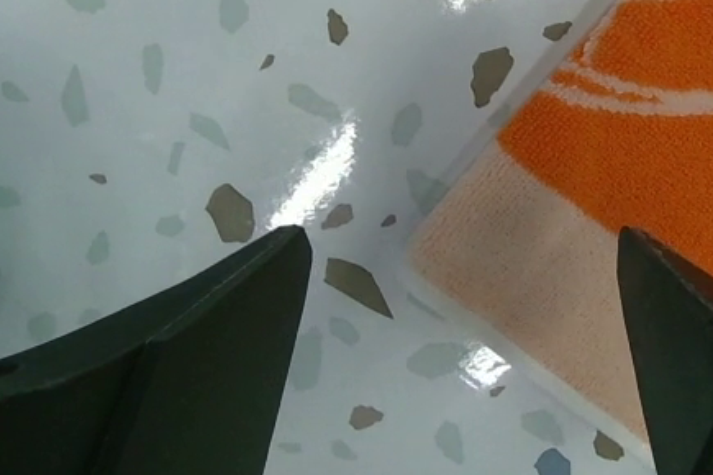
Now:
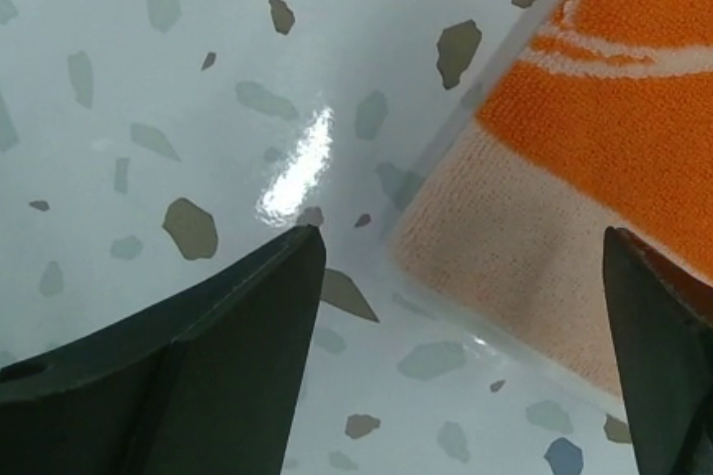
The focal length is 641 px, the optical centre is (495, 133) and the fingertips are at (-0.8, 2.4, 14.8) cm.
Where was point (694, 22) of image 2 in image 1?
[699, 68]
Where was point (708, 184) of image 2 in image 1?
[704, 217]
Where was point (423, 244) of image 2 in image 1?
[440, 250]
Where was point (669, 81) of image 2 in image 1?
[674, 120]
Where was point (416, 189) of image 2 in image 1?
[440, 197]
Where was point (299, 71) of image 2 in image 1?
[346, 78]
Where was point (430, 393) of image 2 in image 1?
[433, 392]
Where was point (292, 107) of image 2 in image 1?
[337, 110]
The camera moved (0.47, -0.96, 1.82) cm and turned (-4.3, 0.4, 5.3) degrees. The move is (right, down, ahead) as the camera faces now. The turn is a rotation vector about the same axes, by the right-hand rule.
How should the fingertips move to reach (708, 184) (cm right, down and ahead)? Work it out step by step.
Match in image 1: (704, 217)
Lens distortion: small
Corrected for the turn = (704, 217) rotated by (4.3, -0.4, -5.3) degrees = (702, 149)
Disparity in y = 149 − 184 = -35 px
Pixels from centre = 149 − 133 = 16 px
Depth = (focal length × move down − pixels from centre × move ahead) ÷ disparity = (641 × (-0.96) − 16 × 1.82) ÷ (-35) = (-615.36 − 29.12) ÷ (-35) = -644.48 ÷ (-35) = 18.4 cm
Right of the camera = (x − centre x) × depth ÷ focal length = (708 − 495) × 18.4 ÷ 641 = 6.1 cm
Down from the camera = (y − centre y) × depth ÷ focal length = (184 − 133) × 18.4 ÷ 641 = 1.5 cm
From the fingertips = (right, down, depth) − fingertips = (6.1, 1.5, 18.4) − (-0.8, 2.4, 14.8) = (6.9, -0.9, 3.6) cm
Is that point where the fingertips would close? no
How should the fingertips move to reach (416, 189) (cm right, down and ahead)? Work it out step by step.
Match in image 1: (440, 197)
Lens distortion: small
Corrected for the turn = (440, 197) rotated by (4.3, -0.4, -5.3) degrees = (440, 154)
Disparity in y = 154 − 189 = -35 px
Pixels from centre = 154 − 133 = 21 px
Depth = (focal length × move down − pixels from centre × move ahead) ÷ disparity = (641 × (-0.96) − 21 × 1.82) ÷ (-35) = (-615.36 − 38.22) ÷ (-35) = -653.58 ÷ (-35) = 18.7 cm
Right of the camera = (x − centre x) × depth ÷ focal length = (416 − 495) × 18.7 ÷ 641 = -2.3 cm
Down from the camera = (y − centre y) × depth ÷ focal length = (189 − 133) × 18.7 ÷ 641 = 1.6 cm
From the fingertips = (right, down, depth) − fingertips = (-2.3, 1.6, 18.7) − (-0.8, 2.4, 14.8) = (-1.5, -0.8, 3.9) cm
Is that point where the fingertips would close? no
